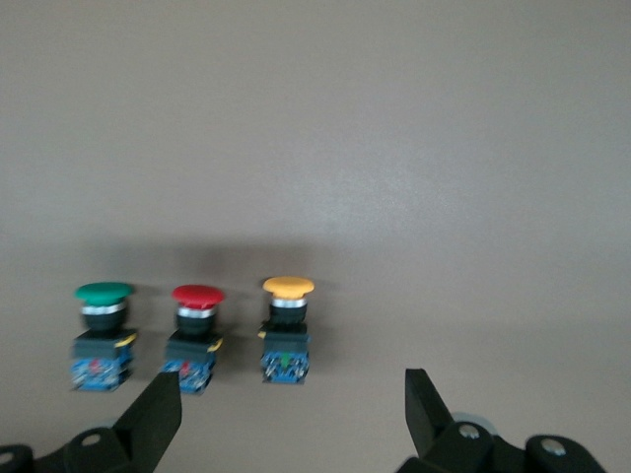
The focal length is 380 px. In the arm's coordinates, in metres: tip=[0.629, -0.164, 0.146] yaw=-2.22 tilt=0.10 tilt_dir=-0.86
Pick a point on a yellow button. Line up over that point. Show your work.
Yellow button: at (286, 331)
Spot straight below the gripper: (298, 312)
Offset right in the picture ~ -0.011 m
Offset up in the picture ~ -0.014 m
Picture right, in the arm's axes = (cos(yaw), sin(yaw)) = (cos(-2.22), sin(-2.22)) = (-0.605, -0.797)
Picture up, in the arm's axes = (-sin(yaw), cos(yaw)) = (0.797, -0.605)
Move = offset right * picture right + offset up * picture up = -0.011 * (-0.605, -0.797) + (-0.014) * (0.797, -0.605) = (-0.005, 0.017) m
Target = tip + move = (0.629, -0.164) + (-0.005, 0.017) = (0.624, -0.147) m
Distance to move = sqrt((-0.005)**2 + 0.017**2) = 0.018 m
Lined up before the move (within 0.02 m)? 0.018 < 0.02, so yes
